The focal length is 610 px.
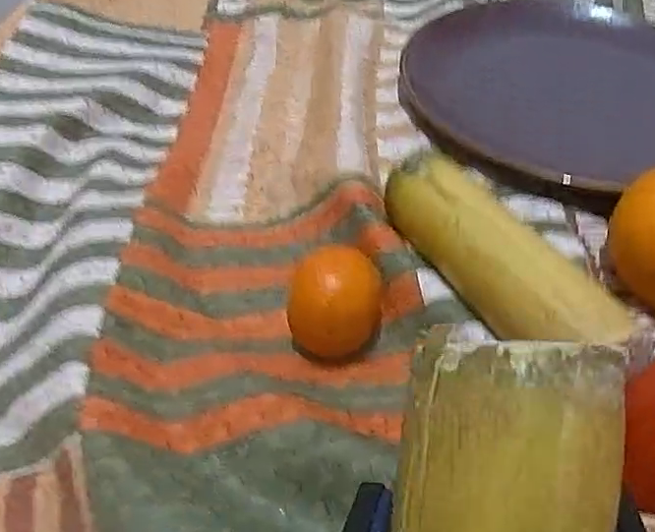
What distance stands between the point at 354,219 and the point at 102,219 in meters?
0.102

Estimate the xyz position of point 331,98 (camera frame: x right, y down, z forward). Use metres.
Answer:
(-0.001, -0.080, 0.286)

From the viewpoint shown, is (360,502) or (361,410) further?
(361,410)

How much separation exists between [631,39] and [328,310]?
0.883 ft

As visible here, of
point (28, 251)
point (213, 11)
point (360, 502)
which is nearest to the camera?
point (360, 502)

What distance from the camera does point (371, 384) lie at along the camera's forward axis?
18.6cm

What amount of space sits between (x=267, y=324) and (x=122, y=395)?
59 mm

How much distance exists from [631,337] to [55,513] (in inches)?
6.87

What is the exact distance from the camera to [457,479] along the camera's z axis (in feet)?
0.268

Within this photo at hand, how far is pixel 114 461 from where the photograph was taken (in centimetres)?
15.2

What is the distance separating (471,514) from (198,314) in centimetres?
15.1

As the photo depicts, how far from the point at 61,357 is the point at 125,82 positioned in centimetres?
18.6

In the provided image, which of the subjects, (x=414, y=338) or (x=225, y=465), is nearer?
(x=225, y=465)

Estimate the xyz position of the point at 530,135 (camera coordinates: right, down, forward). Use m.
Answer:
(0.090, -0.062, 0.262)

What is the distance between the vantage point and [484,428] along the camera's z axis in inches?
3.22

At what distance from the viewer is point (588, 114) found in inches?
10.85

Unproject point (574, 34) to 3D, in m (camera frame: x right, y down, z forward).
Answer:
(0.138, -0.143, 0.323)

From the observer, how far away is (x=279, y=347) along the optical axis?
0.200 metres

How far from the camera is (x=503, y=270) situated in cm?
17.7

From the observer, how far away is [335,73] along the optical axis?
0.305m

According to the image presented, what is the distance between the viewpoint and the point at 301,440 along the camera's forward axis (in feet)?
0.527

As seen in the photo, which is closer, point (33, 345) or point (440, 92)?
point (33, 345)

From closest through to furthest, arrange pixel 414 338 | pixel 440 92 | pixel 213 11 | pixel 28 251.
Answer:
pixel 414 338 < pixel 28 251 < pixel 440 92 < pixel 213 11
